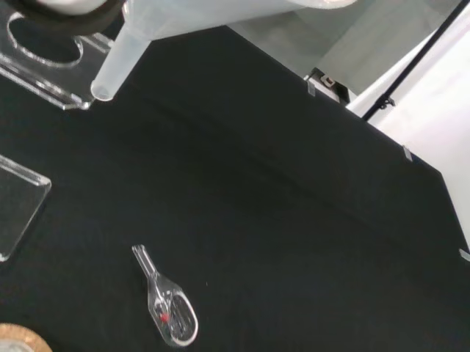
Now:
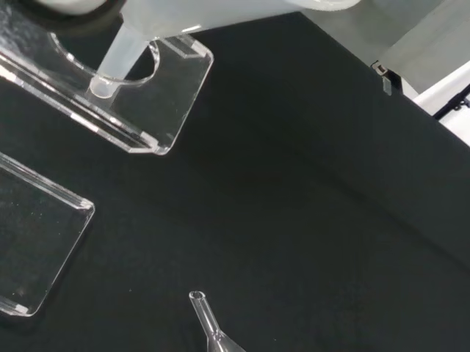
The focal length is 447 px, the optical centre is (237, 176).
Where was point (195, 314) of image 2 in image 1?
[137, 262]
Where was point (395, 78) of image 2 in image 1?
[342, 89]
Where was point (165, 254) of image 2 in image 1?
[112, 219]
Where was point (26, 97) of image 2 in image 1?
out of view
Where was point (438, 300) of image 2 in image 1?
[353, 257]
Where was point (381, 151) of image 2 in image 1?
[304, 141]
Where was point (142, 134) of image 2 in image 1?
[71, 95]
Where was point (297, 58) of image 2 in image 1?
[226, 66]
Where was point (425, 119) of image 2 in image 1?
[346, 115]
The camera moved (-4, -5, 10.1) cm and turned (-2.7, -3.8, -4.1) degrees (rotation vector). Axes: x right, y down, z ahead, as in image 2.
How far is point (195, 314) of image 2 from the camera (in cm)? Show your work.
In image 1: (137, 262)
Lens distortion: small
Corrected for the turn = (137, 262) rotated by (2.7, 3.8, 4.1) degrees = (163, 233)
Parallax in y = 233 - 314 = -81 px
Pixels from centre = 233 - 176 = 57 px
Depth = (focal length * move down - pixels from centre * move ahead) / parallax = (447 * (-5) - 57 * 10.1) / (-81) = (-2235 - 575.7) / (-81) = -2810.7 / (-81) = 34.7 cm
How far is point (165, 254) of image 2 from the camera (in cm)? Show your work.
In image 1: (112, 219)
Lens distortion: small
Corrected for the turn = (112, 219) rotated by (2.7, 3.8, 4.1) degrees = (142, 189)
Parallax in y = 189 - 254 = -65 px
Pixels from centre = 189 - 176 = 13 px
Depth = (focal length * move down - pixels from centre * move ahead) / parallax = (447 * (-5) - 13 * 10.1) / (-65) = (-2235 - 131.3) / (-65) = -2366.3 / (-65) = 36.4 cm
